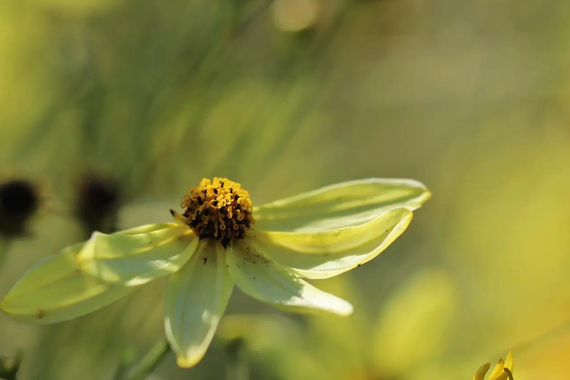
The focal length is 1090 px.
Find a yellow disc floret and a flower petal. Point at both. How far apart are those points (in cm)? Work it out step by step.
Yellow disc floret: at (218, 210), depth ≈ 11.3 cm
Flower petal: at (340, 204), depth ≈ 11.2 cm
Difference across the image ≈ 1.3 cm
Depth difference = 11.3 − 11.2 = 0.1 cm
Total distance = √(difference across the image² + depth difference²) = √(1.3² + 0.1²) = 1.3 cm
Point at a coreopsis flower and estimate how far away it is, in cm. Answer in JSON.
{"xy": [224, 256], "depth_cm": 10.9}
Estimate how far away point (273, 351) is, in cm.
14.4
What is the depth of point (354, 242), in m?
0.107
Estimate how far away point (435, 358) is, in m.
0.154
